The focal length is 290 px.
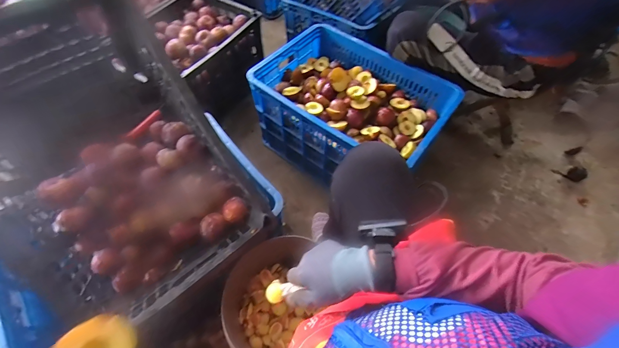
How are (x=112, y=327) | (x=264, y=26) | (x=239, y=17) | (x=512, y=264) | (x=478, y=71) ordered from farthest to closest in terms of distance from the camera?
(x=264, y=26), (x=239, y=17), (x=478, y=71), (x=512, y=264), (x=112, y=327)

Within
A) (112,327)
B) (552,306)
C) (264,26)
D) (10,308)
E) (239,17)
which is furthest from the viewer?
(264,26)

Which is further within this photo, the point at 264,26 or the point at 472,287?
the point at 264,26

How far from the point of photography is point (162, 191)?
1.967 feet

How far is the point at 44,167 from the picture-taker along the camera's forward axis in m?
0.624

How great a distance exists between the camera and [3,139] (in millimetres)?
565

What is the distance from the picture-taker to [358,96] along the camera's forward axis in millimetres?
839

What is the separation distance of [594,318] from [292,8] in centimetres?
113.2

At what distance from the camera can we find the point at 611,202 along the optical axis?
92.2cm

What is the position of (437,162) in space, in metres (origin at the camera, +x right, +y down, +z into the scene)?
(0.588, -0.054, 1.320)

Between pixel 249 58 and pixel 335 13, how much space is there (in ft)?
1.301

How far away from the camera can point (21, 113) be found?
0.580m

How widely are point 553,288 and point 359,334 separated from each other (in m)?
0.190

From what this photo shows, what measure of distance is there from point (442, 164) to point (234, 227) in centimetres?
105.5

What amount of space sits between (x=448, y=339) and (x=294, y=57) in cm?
93.5

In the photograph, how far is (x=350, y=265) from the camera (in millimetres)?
375

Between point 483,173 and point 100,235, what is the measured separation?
1.300 metres

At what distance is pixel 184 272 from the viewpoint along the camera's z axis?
0.562 meters

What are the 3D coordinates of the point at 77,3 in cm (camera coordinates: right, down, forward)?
(-45.9, -33.7, 57.0)

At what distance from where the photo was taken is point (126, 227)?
60.2 centimetres

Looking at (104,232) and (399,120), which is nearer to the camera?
(104,232)

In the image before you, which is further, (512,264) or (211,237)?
(211,237)

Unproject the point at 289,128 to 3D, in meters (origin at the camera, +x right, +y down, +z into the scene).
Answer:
(-0.063, -0.139, 0.891)
